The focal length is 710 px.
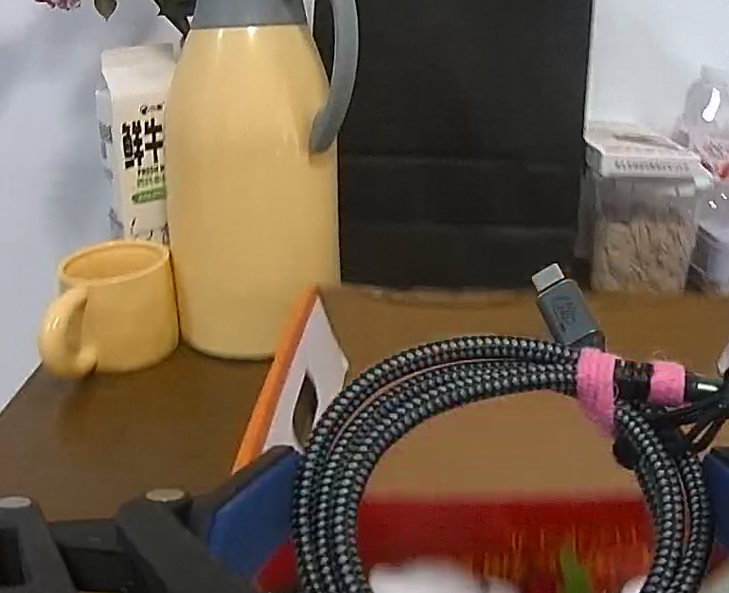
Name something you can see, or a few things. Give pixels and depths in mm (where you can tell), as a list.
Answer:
- yellow jug (250,182): 506 mm
- yellow mug (117,310): 520 mm
- coiled braided cable (501,485)

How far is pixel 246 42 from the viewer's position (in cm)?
48.3

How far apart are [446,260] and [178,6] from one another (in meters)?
0.347

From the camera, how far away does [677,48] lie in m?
0.681

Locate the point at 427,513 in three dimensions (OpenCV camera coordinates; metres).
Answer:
(0.024, 0.092, 0.289)

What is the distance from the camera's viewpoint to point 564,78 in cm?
59.5

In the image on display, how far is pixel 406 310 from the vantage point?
0.501 m

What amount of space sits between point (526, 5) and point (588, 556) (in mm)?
474

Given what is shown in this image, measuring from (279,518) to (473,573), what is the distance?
0.637ft

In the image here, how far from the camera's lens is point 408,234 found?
666 millimetres

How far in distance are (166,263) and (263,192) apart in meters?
0.102

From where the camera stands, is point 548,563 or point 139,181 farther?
point 139,181

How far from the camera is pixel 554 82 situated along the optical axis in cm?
59.8

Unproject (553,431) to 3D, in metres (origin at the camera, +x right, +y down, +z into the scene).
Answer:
(0.123, 0.090, 0.452)

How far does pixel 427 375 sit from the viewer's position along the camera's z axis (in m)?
0.151

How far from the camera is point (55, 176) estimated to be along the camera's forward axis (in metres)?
0.787

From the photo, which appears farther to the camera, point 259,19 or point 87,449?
point 259,19

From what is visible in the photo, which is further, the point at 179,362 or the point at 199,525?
the point at 179,362
